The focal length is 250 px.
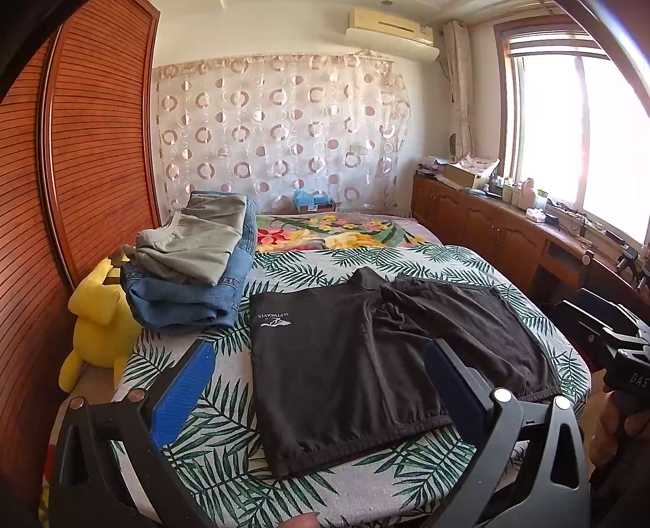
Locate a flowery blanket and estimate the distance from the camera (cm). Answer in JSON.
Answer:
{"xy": [337, 232], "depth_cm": 129.7}

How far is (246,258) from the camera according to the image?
0.35m

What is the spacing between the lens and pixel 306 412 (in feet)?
0.70

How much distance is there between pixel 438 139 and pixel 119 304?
2548mm

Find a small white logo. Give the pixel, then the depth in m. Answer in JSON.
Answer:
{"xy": [275, 321], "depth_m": 0.324}

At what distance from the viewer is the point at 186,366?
0.269 feet

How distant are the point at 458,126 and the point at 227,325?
2342 mm

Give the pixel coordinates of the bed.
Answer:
[171, 358]

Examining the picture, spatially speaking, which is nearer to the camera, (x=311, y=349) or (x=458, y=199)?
(x=311, y=349)

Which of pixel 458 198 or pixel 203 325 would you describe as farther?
pixel 458 198

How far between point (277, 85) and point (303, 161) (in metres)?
0.71

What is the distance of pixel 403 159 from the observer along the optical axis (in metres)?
2.01

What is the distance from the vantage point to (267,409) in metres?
0.21

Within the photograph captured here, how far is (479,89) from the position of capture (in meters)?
1.37

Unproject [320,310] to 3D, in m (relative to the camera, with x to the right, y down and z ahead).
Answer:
(0.002, 0.051, 0.345)

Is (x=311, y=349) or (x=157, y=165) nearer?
(x=311, y=349)

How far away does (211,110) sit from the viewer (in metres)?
1.58

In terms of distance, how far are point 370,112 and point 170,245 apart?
82.26 inches

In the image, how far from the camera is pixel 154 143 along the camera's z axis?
1.58m

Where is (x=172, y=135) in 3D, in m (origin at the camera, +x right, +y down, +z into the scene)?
(-1.213, -1.142, 1.595)

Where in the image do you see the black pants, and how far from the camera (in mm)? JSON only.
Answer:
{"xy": [366, 358], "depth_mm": 262}
